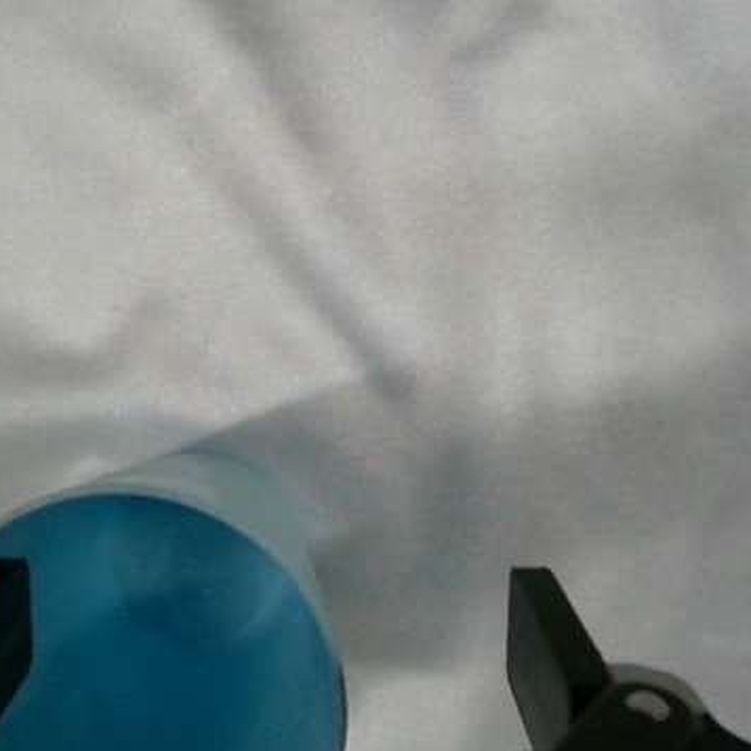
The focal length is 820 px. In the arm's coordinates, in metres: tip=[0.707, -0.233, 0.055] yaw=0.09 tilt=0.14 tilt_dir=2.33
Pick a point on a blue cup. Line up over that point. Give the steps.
Blue cup: at (186, 663)
Going straight down, the gripper lands at: (294, 550)
Gap right in the image ≈ -0.030 m
Gap up in the image ≈ -0.032 m
Image right, in the arm's axes = (cos(yaw), sin(yaw)) = (cos(0.09), sin(0.09)) = (0.996, 0.090)
Image up, in the arm's axes = (-sin(yaw), cos(yaw)) = (-0.090, 0.996)
Move = gap right · image right + gap up · image up = -0.030 · (0.996, 0.090) + (-0.032) · (-0.090, 0.996) = (-0.027, -0.035) m
Target = tip + move = (0.707, -0.233) + (-0.027, -0.035) = (0.680, -0.268) m
Length of the move = √((-0.027)² + (-0.035)²) = 0.044 m
Lined up to begin with (within 0.02 m)? 0.044 ≥ 0.02, so no
